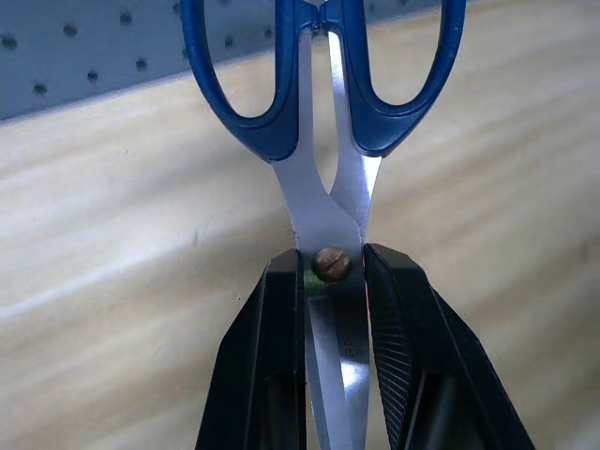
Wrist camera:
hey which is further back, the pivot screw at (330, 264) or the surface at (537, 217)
surface at (537, 217)
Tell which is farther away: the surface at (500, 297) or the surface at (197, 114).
surface at (197, 114)
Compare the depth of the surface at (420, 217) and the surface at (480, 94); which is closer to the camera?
surface at (420, 217)
